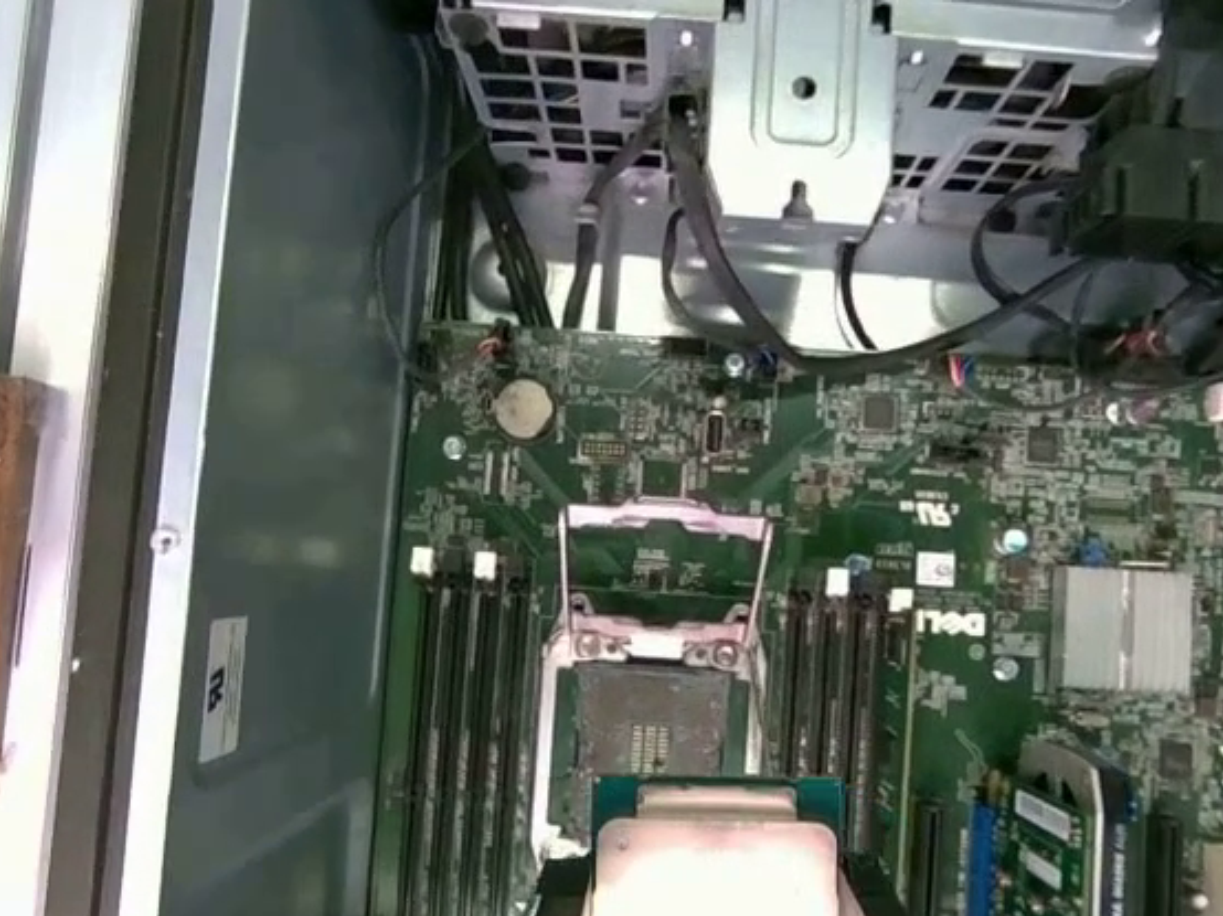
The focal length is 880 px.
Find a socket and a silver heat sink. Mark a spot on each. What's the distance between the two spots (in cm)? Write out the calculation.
Socket: at (636, 707), depth ≈ 29.6 cm
Silver heat sink: at (1122, 625), depth ≈ 29.3 cm
Gap in the image plane ≈ 16.6 cm
Depth gap = 29.6 − 29.3 = 0.3 cm
Distance = √(gap in the image plane² + depth gap²) = √(16.6² + 0.3²) = 16.6 cm
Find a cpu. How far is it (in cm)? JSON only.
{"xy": [711, 914], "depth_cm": 14.8}
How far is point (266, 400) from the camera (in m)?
0.192
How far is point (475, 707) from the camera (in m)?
0.294
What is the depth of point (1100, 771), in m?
0.234
